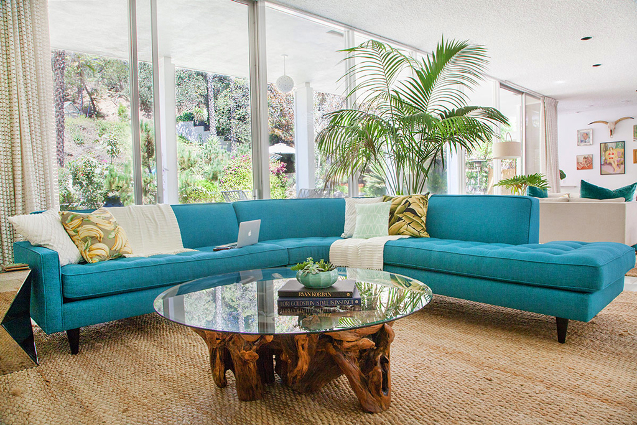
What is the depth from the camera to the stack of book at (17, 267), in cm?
204.3
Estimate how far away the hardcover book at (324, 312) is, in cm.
147.2
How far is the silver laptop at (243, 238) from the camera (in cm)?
292.8
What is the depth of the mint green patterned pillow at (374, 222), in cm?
331.2
